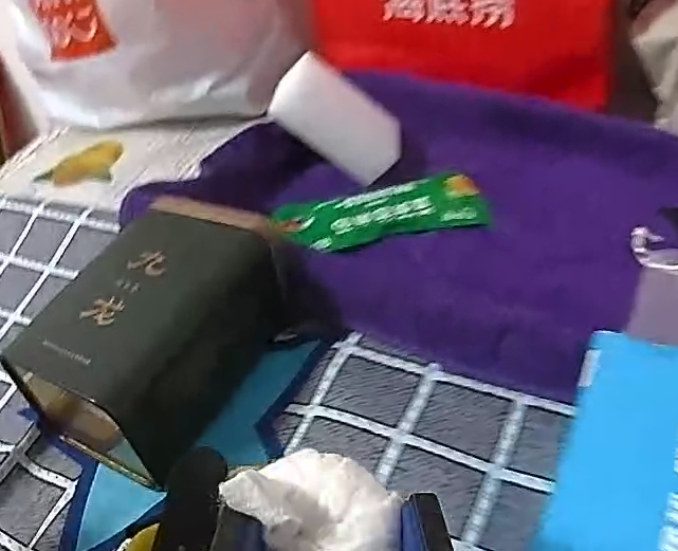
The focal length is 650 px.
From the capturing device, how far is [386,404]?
0.931ft

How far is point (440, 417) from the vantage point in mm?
277

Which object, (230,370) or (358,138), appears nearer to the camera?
(230,370)

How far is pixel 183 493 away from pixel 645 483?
15.6cm

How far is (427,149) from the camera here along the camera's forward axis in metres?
0.440

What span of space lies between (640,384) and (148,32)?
40.9 cm

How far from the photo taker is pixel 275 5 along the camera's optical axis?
1.637 ft

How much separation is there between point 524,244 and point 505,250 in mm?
13

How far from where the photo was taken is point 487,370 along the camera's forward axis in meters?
0.284

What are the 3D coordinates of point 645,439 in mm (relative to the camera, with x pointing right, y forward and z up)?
(100, 189, -51)

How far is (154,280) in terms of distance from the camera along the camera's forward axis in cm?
27.7

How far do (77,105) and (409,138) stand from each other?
0.299 metres

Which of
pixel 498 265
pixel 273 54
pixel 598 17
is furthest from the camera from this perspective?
pixel 273 54

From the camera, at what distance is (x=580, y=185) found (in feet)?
1.291

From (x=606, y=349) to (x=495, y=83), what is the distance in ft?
0.925

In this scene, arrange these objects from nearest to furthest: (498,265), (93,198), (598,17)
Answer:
(498,265)
(598,17)
(93,198)

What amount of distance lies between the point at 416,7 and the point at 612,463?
14.23 inches

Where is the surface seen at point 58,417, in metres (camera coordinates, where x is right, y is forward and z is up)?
(-0.129, 0.274, -0.063)

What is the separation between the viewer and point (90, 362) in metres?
0.245

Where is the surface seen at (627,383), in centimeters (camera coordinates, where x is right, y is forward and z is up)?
(10.1, 20.9, -3.6)

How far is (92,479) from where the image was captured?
273 millimetres

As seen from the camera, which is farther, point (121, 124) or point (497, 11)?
point (121, 124)

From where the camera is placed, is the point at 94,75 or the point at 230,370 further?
the point at 94,75
